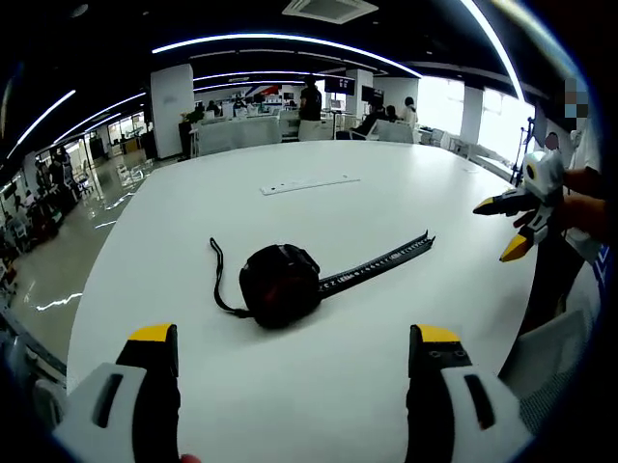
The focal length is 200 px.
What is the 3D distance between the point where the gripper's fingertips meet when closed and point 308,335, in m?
0.11

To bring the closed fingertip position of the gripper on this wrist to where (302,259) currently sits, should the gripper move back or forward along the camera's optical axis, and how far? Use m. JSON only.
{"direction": "forward", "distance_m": 0.090}

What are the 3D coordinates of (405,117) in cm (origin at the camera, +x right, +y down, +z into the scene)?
(216.3, -245.8, 337.4)

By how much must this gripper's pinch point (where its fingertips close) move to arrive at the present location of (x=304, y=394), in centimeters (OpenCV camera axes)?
(-0.1, 10.0, 3.9)

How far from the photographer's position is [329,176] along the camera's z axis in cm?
61.2

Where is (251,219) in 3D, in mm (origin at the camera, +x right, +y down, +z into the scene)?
(-103, -30, 406)

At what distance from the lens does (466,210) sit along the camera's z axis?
0.47m

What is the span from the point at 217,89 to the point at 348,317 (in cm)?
700.7

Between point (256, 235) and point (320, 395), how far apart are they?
0.911ft

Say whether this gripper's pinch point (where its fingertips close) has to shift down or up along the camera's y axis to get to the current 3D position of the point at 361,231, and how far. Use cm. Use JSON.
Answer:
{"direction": "up", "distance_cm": 6.2}

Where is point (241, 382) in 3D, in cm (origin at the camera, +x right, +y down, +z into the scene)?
(-6.2, 15.2, 16.2)

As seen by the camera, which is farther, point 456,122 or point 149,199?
point 456,122

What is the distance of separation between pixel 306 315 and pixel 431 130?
21.058 feet

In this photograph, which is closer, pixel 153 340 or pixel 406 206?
pixel 153 340

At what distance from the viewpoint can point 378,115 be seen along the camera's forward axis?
2695 millimetres

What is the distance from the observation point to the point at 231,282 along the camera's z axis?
0.27 meters

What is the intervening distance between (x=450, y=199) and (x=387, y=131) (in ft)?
3.51

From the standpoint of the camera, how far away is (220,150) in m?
0.96

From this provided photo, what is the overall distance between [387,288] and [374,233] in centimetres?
13.3

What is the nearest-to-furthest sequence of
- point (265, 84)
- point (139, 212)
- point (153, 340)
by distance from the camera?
point (153, 340), point (139, 212), point (265, 84)

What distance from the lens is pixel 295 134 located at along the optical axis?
3245 mm

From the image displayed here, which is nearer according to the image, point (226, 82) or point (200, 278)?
point (200, 278)

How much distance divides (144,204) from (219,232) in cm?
35.1

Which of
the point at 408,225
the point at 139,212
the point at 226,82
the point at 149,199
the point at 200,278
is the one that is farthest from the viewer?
the point at 226,82

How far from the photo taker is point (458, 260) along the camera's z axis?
302 mm

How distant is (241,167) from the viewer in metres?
0.69

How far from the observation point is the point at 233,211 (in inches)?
16.91
